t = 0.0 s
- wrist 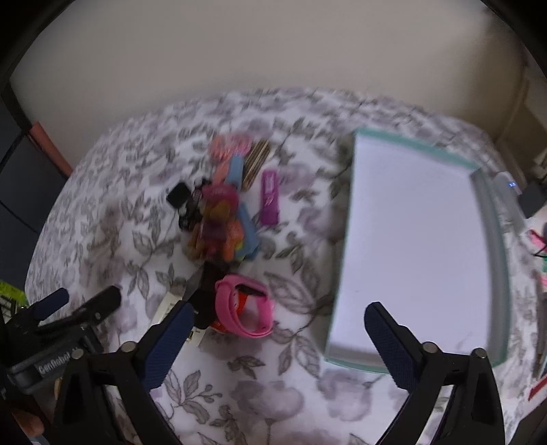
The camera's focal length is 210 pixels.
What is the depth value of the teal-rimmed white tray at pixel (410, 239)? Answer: I'd estimate 8.0 inches.
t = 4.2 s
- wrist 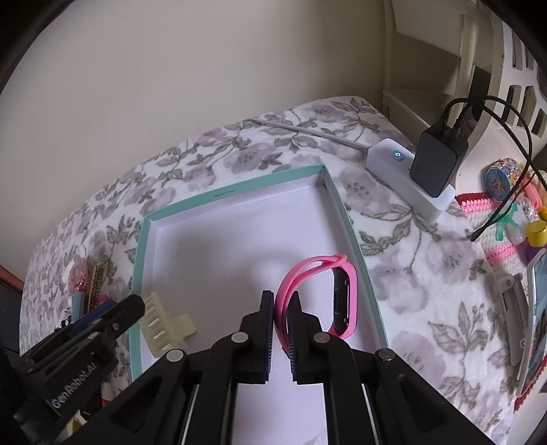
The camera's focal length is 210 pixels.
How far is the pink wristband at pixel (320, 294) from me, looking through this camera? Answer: It's about 7.1 inches away.
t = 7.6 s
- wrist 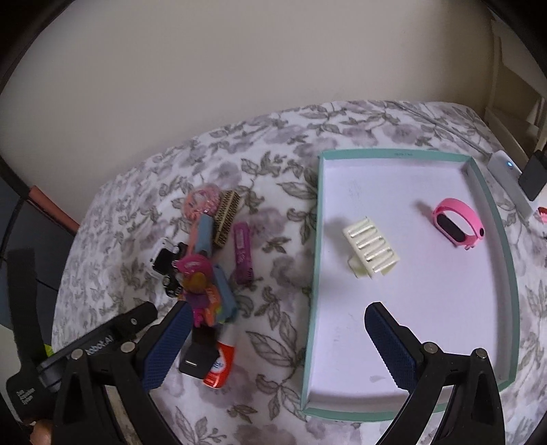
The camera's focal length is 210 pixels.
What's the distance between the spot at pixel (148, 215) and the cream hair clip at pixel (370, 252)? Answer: About 15.9 inches.
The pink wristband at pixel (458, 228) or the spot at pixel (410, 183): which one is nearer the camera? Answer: The pink wristband at pixel (458, 228) is closer to the camera.
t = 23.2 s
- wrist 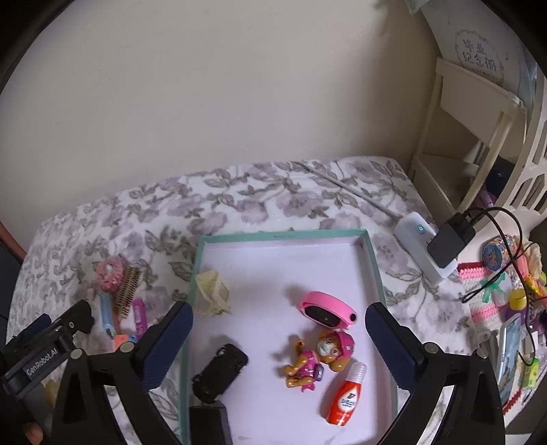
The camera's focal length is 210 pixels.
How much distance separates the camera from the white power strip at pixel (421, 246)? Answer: It's about 10.0 inches away.
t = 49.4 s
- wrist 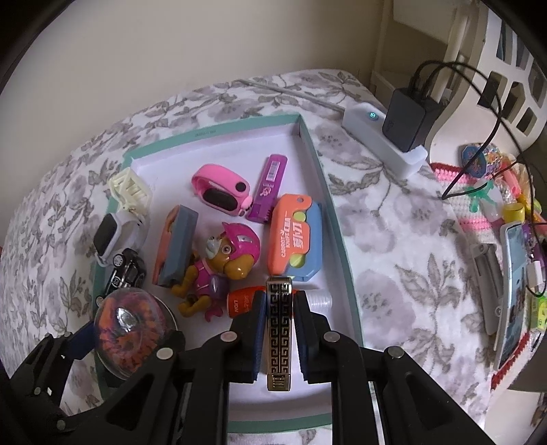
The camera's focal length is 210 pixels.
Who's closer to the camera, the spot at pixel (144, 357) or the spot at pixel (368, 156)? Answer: The closer one is the spot at pixel (144, 357).
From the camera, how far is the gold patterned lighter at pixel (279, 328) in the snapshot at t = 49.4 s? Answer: Estimated at 4.7 inches.
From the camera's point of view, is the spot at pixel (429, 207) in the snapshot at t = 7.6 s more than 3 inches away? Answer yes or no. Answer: yes
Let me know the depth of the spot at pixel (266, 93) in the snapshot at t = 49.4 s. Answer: I'd estimate 11.3 inches.
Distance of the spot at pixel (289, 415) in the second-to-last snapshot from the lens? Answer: Close to 6.8 inches.
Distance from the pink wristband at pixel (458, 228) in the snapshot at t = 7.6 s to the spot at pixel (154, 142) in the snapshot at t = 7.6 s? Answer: Somewhere around 27.9 inches.
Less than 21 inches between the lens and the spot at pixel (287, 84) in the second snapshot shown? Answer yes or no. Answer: yes
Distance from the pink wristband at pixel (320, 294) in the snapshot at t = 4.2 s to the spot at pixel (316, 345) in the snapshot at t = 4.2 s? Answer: 4.2 inches
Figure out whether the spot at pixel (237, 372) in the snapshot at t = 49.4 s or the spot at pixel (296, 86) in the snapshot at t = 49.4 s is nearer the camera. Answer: Pretty sure it's the spot at pixel (237, 372) in the snapshot at t = 49.4 s.
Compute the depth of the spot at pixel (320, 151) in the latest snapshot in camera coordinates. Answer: 8.9 inches.
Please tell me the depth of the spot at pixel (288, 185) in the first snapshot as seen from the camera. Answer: Roughly 10.3 inches.
